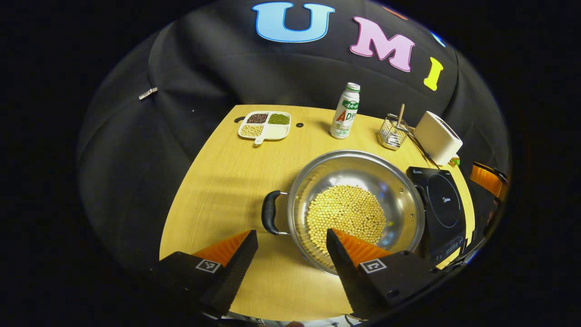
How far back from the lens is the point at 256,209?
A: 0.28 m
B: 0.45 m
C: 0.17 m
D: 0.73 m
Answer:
A
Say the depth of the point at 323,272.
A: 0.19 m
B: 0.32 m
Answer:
A
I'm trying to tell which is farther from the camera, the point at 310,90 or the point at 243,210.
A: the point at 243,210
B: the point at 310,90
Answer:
B
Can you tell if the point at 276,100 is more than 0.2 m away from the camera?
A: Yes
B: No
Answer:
A
